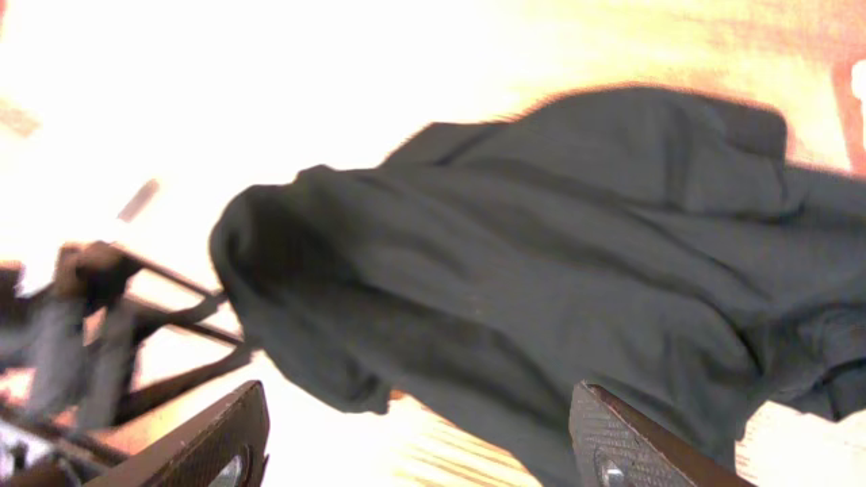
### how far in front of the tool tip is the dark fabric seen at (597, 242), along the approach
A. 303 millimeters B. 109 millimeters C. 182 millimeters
C. 182 millimeters

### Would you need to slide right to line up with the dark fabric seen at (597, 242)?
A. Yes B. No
A. Yes

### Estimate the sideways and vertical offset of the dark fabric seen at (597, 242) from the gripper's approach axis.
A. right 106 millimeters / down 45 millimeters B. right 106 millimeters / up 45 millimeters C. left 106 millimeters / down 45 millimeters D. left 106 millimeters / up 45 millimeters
A. right 106 millimeters / down 45 millimeters

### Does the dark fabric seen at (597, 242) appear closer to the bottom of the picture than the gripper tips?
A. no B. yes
A. no

